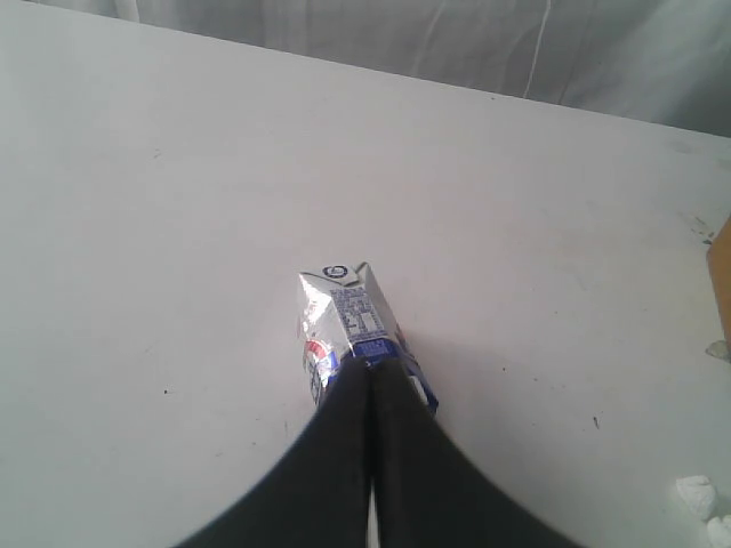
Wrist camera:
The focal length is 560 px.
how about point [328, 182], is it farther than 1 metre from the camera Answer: No.
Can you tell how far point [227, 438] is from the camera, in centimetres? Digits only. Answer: 27.3
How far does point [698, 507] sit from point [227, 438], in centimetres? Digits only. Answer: 23.0
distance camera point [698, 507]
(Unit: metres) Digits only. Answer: 0.273
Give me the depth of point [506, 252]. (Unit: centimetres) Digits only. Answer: 43.3
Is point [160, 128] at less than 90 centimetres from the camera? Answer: Yes.
